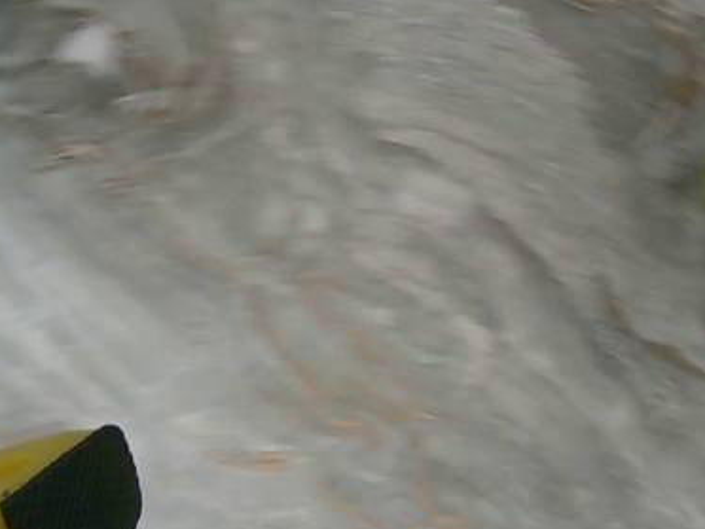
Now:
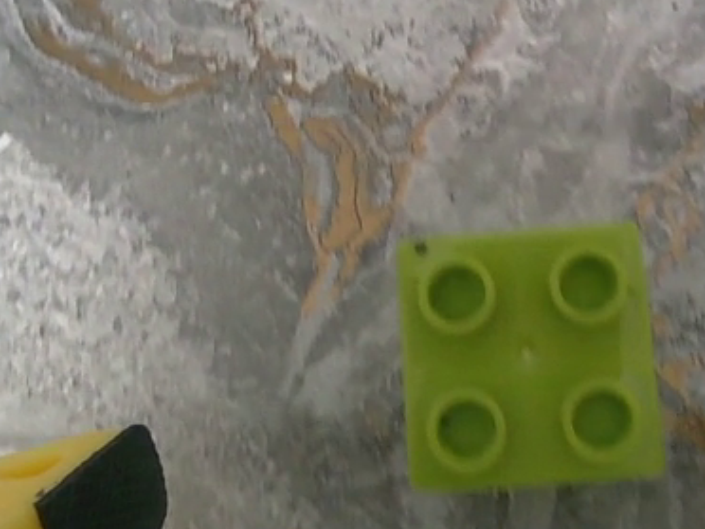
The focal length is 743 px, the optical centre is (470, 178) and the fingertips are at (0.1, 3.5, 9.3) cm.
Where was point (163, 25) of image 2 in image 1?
out of view
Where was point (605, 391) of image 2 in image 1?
out of view
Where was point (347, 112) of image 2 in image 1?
[693, 33]
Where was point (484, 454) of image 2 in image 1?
out of view
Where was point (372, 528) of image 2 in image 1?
[662, 234]
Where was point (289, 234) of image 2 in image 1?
[648, 85]
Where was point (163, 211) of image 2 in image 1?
[587, 60]
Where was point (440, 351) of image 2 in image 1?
out of view
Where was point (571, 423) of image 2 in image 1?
out of view
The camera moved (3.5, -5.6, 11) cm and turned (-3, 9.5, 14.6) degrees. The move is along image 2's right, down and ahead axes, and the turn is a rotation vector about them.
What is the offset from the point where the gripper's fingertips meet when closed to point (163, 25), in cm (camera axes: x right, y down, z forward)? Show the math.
In image 1: out of view, so can't triangulate
Estimated depth: about 12.3 cm
Right of the camera = (x - centre x) * depth / focal length = (163 - 470) * 12.3 / 743 = -5.1 cm
Down from the camera = (y - centre y) * depth / focal length = (25 - 178) * 12.3 / 743 = -2.5 cm
From the fingertips = (right, down, depth) - fingertips = (-5.1, -2.5, 12.3) - (0.1, 3.5, 9.3) = (-5.2, -6.0, 3.0) cm
Between the fingers? no
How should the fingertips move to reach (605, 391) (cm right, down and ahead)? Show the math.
In image 1: out of view, so can't triangulate
Estimated depth: about 8.8 cm
Right of the camera = (x - centre x) * depth / focal length = (605 - 470) * 8.8 / 743 = 1.6 cm
Down from the camera = (y - centre y) * depth / focal length = (391 - 178) * 8.8 / 743 = 2.5 cm
From the fingertips = (right, down, depth) - fingertips = (1.6, 2.5, 8.8) - (0.1, 3.5, 9.3) = (1.5, -1.0, -0.5) cm
Between the fingers? maybe
